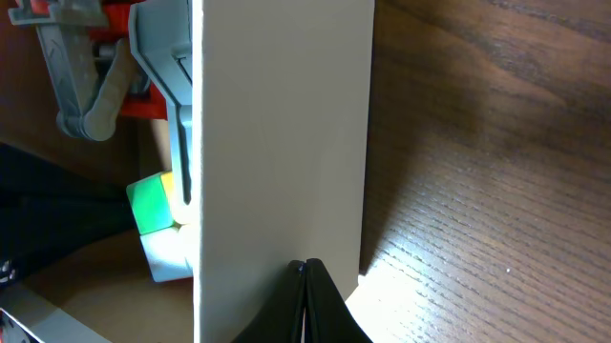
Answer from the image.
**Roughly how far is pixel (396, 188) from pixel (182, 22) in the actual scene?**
0.117 m

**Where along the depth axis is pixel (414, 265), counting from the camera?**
0.149 m

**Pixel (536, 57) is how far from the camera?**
0.116 m

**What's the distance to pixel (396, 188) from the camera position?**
0.148 m

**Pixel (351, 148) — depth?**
0.138 m

